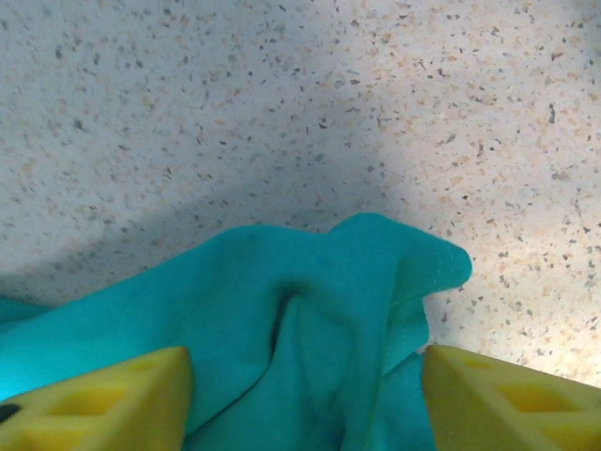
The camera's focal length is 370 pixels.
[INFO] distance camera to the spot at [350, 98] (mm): 148
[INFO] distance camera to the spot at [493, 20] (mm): 149
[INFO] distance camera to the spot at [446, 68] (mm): 148
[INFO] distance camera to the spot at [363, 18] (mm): 149
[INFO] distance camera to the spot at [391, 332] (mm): 121
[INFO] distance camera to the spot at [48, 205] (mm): 147
